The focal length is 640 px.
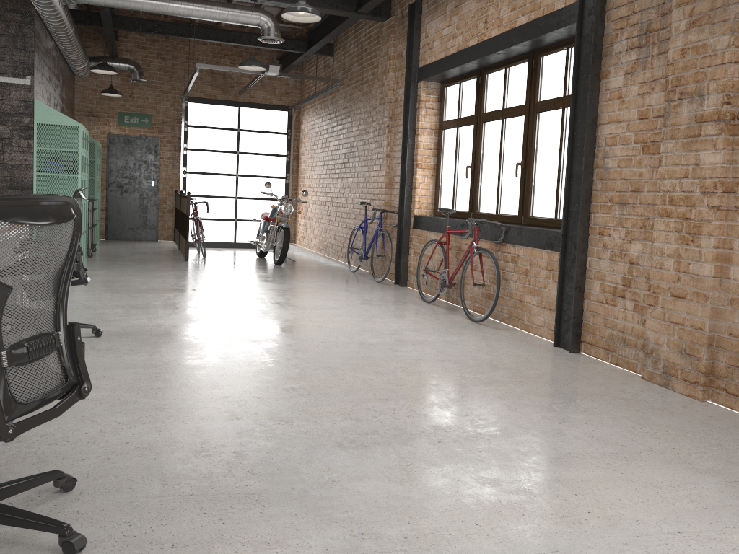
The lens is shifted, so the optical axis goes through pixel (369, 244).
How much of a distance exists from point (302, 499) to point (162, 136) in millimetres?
11719

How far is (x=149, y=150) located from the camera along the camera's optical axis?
12.8 meters

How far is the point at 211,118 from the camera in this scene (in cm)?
1325

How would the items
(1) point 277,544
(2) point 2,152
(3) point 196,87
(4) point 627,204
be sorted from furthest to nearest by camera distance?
1. (3) point 196,87
2. (2) point 2,152
3. (4) point 627,204
4. (1) point 277,544

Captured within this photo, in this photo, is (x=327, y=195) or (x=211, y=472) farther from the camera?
(x=327, y=195)

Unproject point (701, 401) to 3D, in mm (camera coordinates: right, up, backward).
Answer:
(1979, -934, -3807)

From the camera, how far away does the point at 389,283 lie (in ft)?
27.5

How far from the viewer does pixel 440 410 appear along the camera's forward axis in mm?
3417

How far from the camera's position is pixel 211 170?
1333 cm

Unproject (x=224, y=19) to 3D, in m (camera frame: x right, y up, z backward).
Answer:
(-1.77, 2.74, -7.77)

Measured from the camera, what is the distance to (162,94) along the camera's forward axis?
1287 centimetres

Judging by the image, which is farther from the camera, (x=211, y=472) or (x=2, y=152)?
(x=2, y=152)

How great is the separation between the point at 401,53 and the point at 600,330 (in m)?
5.04

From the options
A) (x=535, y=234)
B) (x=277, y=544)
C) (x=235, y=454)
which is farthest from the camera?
(x=535, y=234)

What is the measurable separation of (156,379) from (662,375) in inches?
123

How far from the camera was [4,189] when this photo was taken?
25.1 ft

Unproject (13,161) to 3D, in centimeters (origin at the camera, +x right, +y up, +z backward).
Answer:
(-426, 99, -765)

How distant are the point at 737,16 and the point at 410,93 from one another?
4604 millimetres

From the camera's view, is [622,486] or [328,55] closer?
[622,486]

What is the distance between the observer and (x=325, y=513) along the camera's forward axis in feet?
7.42

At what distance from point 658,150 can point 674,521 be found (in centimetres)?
262

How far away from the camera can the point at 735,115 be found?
368 cm

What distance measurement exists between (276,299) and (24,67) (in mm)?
4205
